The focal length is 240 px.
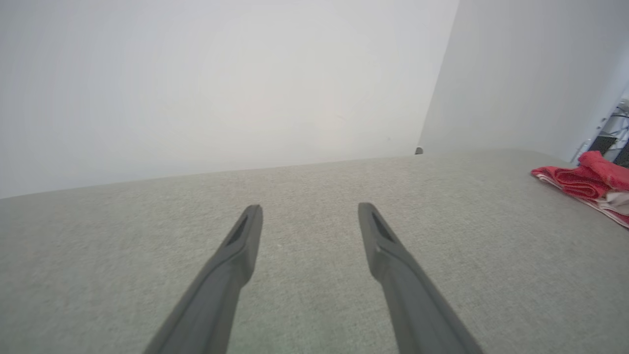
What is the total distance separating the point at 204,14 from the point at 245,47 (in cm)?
8.1

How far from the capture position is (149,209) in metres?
0.262

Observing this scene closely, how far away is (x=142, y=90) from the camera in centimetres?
42.0

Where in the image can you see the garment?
(587,180)

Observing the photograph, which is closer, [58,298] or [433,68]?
[58,298]

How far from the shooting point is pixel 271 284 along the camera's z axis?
18.3 centimetres

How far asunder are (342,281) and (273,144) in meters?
0.410

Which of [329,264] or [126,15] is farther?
[126,15]

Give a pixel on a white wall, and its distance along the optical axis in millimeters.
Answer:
(221, 73), 451 millimeters

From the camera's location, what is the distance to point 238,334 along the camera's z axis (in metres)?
0.152

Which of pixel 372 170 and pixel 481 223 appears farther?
pixel 372 170

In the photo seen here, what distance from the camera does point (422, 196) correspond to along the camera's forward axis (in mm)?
290

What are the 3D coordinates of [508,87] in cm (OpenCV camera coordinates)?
(55.4, -23.0, 66.0)

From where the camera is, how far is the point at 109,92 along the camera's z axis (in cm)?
40.4

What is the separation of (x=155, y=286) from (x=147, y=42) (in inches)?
15.85

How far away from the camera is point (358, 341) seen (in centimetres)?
15.2

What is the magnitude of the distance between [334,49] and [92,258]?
19.69 inches

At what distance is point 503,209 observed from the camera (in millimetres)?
276

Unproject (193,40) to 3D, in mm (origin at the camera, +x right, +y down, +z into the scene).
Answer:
(-210, -223, 412)
